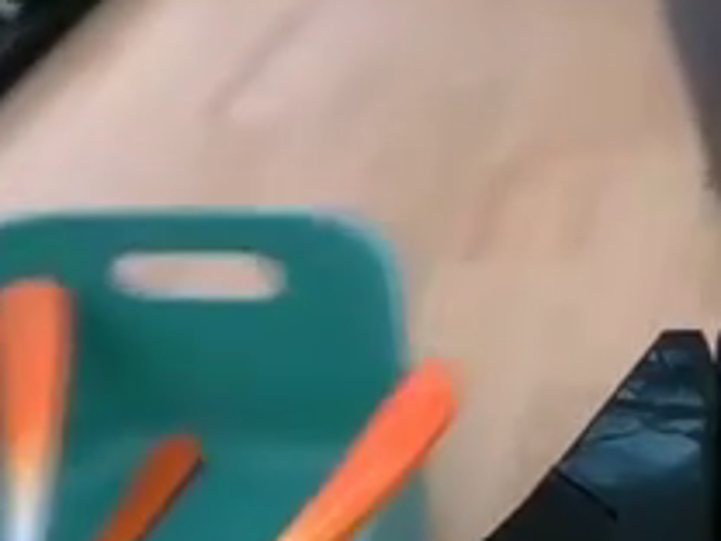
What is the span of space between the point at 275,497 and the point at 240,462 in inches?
0.70

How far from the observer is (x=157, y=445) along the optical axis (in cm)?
34.5

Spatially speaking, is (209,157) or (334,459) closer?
(334,459)

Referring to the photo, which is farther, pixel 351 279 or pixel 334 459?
pixel 334 459

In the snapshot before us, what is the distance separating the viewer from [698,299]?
0.326 m

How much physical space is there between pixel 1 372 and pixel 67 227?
0.135ft

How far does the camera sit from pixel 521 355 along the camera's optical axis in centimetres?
33.4

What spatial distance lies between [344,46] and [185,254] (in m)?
0.223

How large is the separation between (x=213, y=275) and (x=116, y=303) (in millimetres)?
27

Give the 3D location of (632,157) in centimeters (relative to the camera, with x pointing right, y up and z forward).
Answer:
(9.5, 3.9, 38.5)

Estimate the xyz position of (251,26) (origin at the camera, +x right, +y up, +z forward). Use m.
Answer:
(-0.050, 0.116, 0.547)

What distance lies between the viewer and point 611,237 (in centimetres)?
35.9

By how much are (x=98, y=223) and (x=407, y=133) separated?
16.2 centimetres

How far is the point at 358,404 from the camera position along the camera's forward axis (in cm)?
30.8

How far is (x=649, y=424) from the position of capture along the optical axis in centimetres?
8.1

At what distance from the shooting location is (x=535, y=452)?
0.305m

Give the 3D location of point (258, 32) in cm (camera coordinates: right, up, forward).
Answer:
(-4.6, 11.1, 53.8)

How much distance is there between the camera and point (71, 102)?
54.0 cm

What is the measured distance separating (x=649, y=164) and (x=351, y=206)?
4.28 inches

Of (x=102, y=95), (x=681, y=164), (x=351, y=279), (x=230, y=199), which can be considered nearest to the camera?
(x=351, y=279)

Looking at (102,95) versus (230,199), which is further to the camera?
(102,95)

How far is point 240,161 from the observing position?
0.462 meters

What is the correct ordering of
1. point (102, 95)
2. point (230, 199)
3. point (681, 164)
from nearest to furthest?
point (681, 164) → point (230, 199) → point (102, 95)
